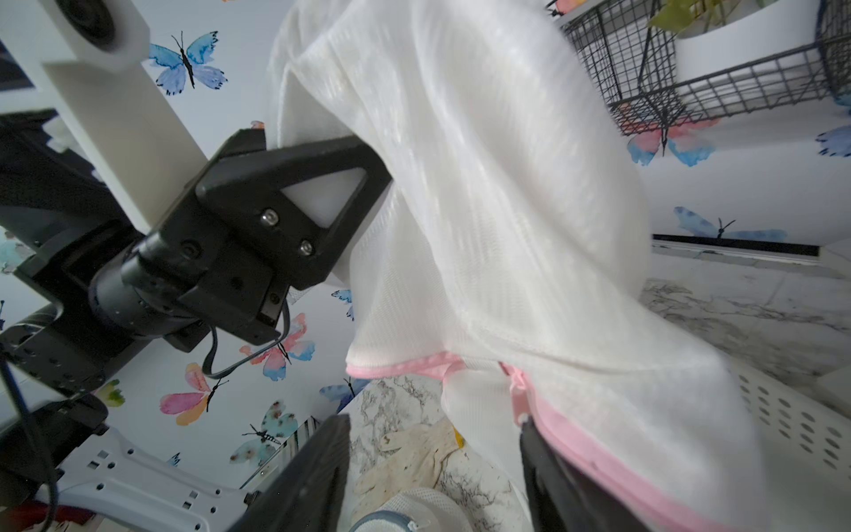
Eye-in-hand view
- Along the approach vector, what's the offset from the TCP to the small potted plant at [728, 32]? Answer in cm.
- 22.3 centimeters
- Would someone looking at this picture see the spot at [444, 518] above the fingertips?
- no
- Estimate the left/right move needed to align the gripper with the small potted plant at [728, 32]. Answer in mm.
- right: 233 millimeters
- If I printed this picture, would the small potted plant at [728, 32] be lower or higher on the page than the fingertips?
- higher
